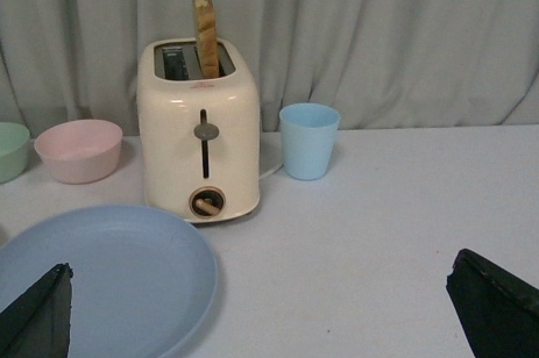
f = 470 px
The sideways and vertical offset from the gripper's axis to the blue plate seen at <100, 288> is 108mm left and 258mm down.
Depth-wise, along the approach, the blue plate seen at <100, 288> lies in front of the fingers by 248mm.
